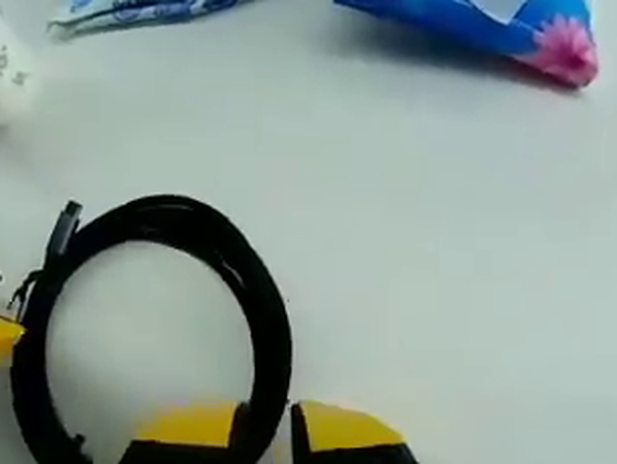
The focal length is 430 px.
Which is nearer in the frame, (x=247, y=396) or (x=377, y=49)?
(x=247, y=396)

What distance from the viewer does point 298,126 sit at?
6.95 inches

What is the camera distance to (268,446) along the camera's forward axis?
5.18 inches

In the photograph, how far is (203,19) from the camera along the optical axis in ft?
0.68

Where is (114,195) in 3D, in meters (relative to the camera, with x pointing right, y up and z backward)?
(-0.086, 0.016, -0.176)

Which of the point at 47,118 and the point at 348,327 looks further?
the point at 47,118

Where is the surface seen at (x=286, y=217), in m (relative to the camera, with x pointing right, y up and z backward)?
(-0.008, 0.005, -0.162)

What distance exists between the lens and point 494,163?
0.16 meters

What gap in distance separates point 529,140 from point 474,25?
53 millimetres

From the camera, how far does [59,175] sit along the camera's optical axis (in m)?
0.18

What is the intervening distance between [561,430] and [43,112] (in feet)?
0.95

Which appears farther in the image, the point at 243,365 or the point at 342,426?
the point at 243,365

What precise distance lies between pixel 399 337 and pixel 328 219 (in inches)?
1.98

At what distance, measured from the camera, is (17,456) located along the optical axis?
0.451 feet

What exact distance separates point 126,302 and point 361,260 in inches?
3.64

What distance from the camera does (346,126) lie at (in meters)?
0.17

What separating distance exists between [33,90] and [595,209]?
0.30 metres

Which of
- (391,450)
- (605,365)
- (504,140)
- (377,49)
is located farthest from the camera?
(377,49)

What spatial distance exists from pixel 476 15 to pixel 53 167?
0.682 ft

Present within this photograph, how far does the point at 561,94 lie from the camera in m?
0.17

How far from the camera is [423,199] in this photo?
0.521 ft

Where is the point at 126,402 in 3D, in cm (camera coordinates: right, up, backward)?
(-6.7, -6.6, -14.4)

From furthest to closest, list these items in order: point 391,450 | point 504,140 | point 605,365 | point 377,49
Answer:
point 377,49 → point 504,140 → point 605,365 → point 391,450
